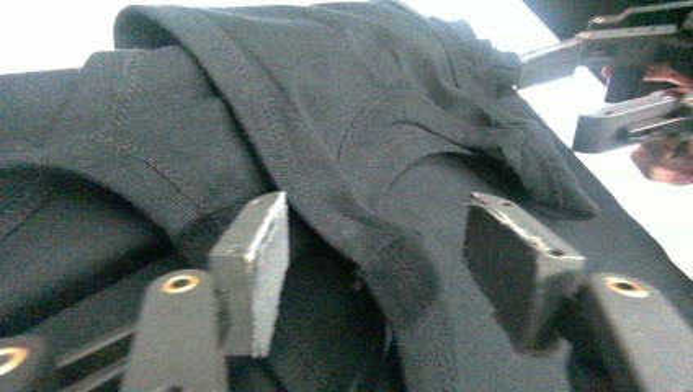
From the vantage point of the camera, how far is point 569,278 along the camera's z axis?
0.068 m

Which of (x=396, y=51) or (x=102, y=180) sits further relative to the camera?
(x=396, y=51)

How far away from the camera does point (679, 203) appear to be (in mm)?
356

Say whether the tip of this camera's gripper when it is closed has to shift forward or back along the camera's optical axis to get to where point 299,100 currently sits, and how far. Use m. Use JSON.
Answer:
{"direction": "forward", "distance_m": 0.022}

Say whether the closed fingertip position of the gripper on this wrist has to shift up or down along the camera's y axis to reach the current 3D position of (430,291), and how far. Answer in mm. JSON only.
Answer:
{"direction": "down", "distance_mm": 21}

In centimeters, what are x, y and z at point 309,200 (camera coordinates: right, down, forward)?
(-1.2, 0.1, 11.1)

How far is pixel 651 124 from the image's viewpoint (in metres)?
0.180

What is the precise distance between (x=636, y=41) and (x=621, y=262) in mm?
144

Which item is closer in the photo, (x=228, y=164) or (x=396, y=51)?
(x=228, y=164)

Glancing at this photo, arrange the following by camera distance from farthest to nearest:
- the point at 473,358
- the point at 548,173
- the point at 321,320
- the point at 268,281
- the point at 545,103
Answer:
the point at 545,103 → the point at 548,173 → the point at 473,358 → the point at 321,320 → the point at 268,281

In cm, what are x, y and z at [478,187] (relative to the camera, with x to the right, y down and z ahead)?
(7.7, -0.5, 20.8)

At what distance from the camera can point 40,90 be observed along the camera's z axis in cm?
10.9

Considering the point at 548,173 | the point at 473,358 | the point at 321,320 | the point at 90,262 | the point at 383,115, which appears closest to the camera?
the point at 90,262

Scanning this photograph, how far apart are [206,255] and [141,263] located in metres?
0.027

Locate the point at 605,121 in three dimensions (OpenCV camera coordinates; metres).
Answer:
(0.127, -0.037, 0.173)

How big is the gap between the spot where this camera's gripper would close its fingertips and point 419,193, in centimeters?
7.5

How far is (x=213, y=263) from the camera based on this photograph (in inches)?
2.62

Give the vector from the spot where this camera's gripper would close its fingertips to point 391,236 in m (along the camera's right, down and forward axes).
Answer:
(0.004, 0.005, -0.004)

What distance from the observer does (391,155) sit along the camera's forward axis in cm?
17.9

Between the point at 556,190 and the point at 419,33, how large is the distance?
0.422 feet

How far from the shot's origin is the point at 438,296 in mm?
109

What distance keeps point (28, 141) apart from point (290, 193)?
0.079 metres

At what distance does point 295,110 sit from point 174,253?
62mm

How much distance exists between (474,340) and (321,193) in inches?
3.75

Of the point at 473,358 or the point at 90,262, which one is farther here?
the point at 473,358

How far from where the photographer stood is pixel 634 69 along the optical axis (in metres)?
0.208

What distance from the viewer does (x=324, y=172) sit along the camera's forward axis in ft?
0.401
